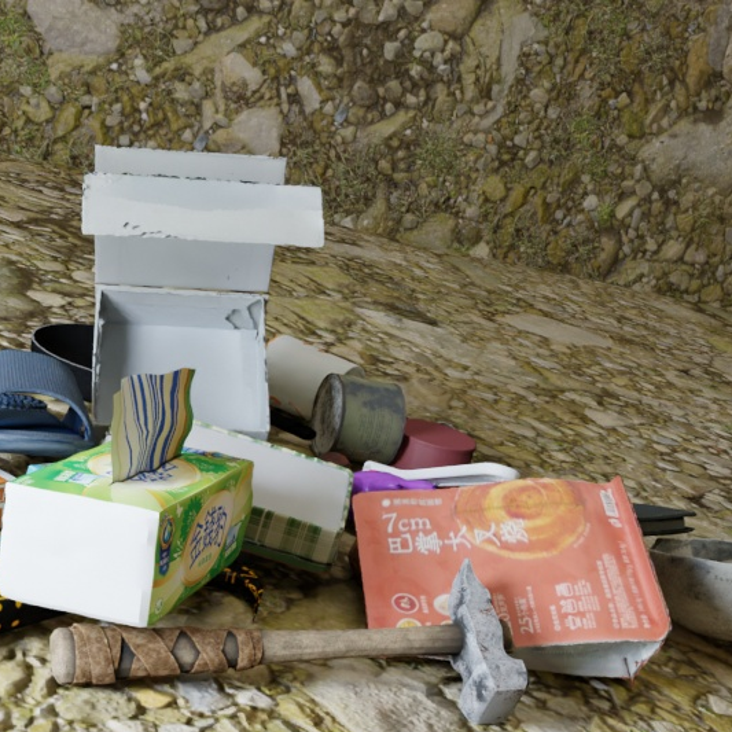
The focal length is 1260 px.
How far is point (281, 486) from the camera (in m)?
0.982
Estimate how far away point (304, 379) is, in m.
1.397
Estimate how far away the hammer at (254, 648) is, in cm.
83.5
